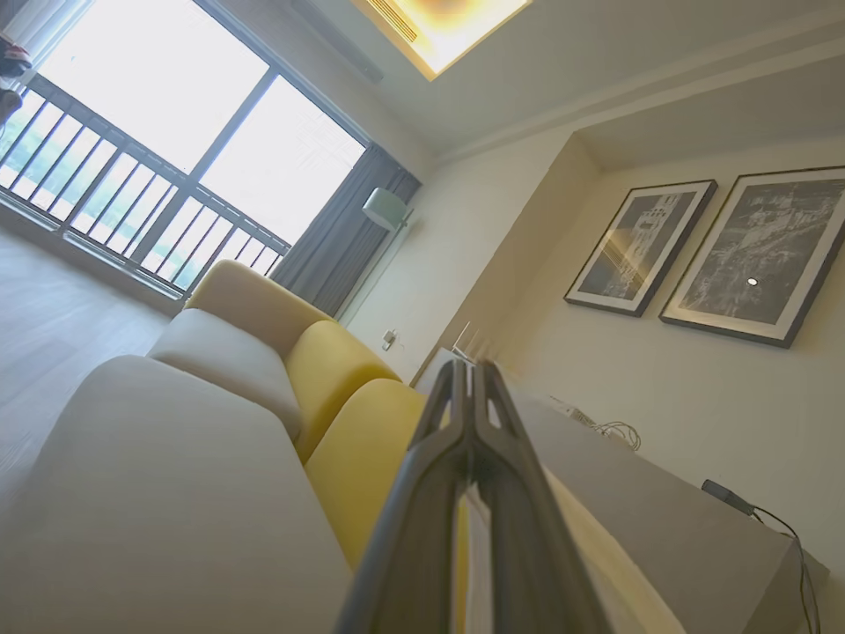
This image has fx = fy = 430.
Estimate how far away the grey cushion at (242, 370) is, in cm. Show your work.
Actual size ≈ 61.1 cm
Edges: (167, 327), (297, 401)
Apparent size = √((297 − 167)² + (401 − 327)²) = 150 px
Distance = focal length × actual size ÷ apparent size = 430 × 61.1 ÷ 150 = 175.2 cm
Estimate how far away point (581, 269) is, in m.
1.851
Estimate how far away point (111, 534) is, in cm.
58.5
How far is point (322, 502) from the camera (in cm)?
124.8
